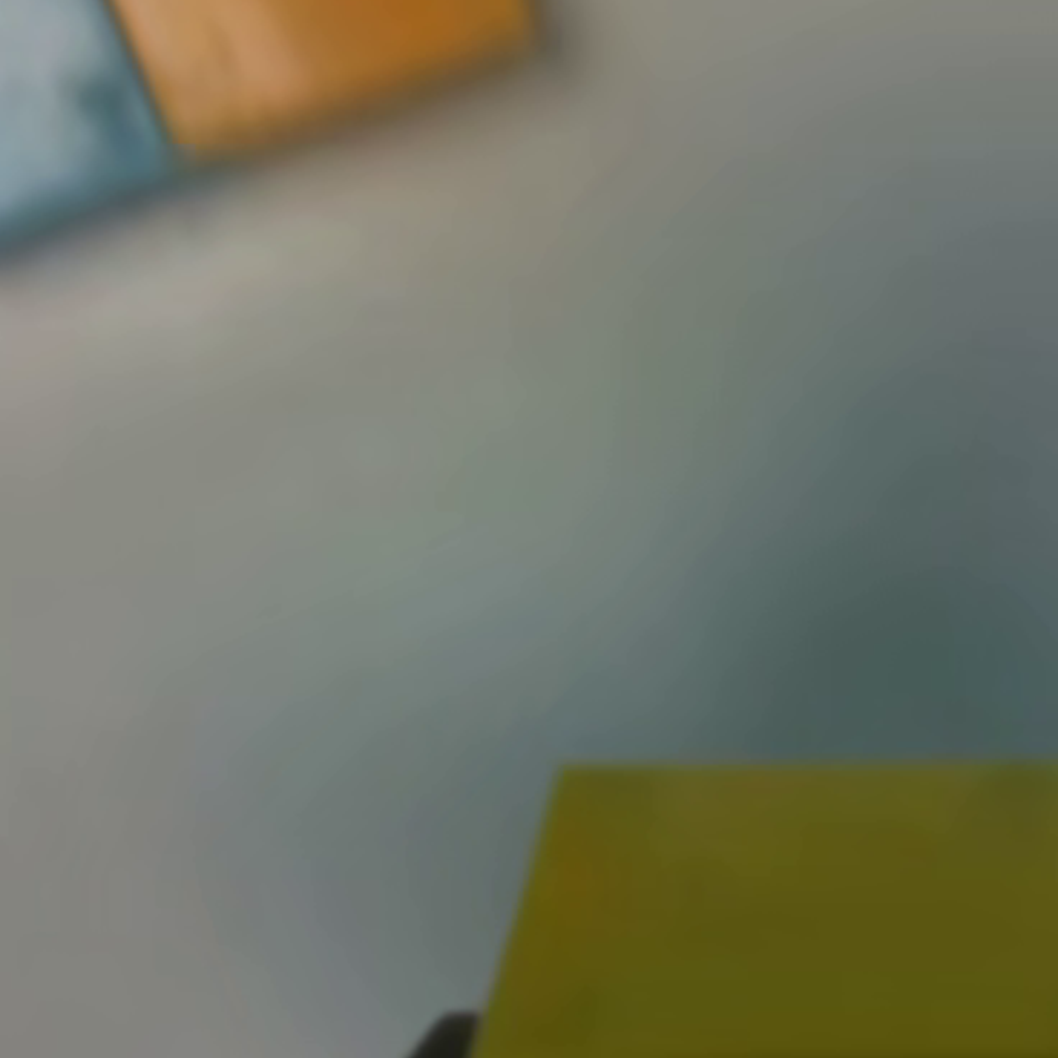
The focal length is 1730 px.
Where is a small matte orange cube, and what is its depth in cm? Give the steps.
Location: (260, 53)
Edge pixels: (139, 57), (495, 57)
Size in pixels = 495 - 139 = 356 px
Physical size ≈ 3.7 cm
Depth = focal length × physical size / size in pixels = 1730 × 3.7 / 356 = 18.0 cm
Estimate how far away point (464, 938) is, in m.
0.24
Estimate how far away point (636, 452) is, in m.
0.23
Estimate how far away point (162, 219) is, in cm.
21.5
